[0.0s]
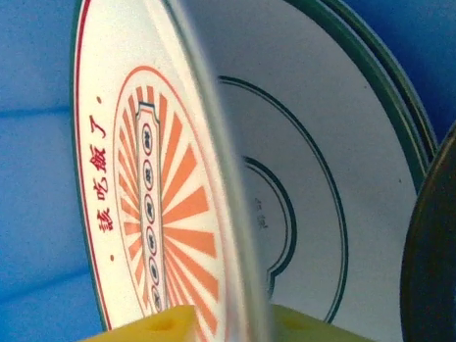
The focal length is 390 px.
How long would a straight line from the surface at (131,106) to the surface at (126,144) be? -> Around 1.8cm
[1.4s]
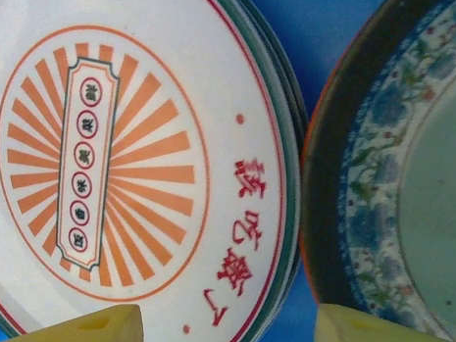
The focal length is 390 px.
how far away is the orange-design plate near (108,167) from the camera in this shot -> Around 15.1cm
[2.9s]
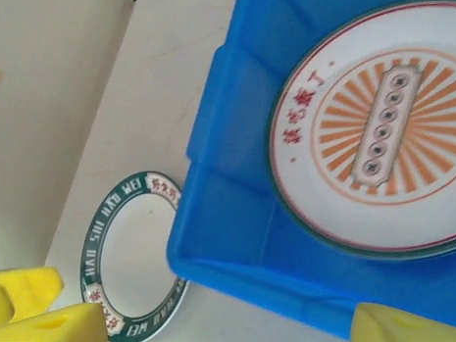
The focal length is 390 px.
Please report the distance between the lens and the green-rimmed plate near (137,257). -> Around 41.3cm
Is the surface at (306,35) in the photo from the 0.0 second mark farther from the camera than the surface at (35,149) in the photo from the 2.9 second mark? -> No
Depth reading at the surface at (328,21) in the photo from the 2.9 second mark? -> Around 31.9cm
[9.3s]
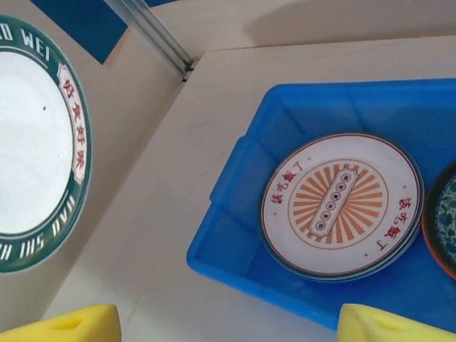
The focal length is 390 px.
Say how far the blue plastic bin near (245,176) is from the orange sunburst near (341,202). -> Around 11.1cm
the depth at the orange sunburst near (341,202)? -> Around 42.3cm
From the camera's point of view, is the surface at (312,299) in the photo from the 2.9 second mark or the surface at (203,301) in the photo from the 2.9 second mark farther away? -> The surface at (203,301) in the photo from the 2.9 second mark
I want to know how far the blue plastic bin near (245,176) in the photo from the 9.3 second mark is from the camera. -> Around 45.0cm
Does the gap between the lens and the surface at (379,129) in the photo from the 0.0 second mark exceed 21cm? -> No
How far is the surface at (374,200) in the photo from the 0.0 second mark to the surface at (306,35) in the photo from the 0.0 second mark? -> Around 4.8cm
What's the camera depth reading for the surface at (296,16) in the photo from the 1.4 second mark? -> Around 12.8cm
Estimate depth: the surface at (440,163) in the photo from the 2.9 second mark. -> Around 23.6cm
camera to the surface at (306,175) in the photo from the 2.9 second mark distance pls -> Around 28.5cm
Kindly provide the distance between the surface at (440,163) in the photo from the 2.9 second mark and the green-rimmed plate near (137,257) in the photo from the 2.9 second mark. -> Around 30.6cm
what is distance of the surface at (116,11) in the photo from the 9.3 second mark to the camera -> Around 74.7cm
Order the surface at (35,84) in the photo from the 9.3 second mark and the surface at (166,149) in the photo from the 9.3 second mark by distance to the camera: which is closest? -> The surface at (35,84) in the photo from the 9.3 second mark
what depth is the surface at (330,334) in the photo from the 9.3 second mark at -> Around 38.0cm
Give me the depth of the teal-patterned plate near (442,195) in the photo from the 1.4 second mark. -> Around 10.2cm
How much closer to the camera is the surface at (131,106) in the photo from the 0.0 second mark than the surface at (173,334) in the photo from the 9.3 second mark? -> 34.3cm
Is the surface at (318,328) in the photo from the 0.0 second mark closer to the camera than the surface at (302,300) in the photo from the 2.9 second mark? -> Yes
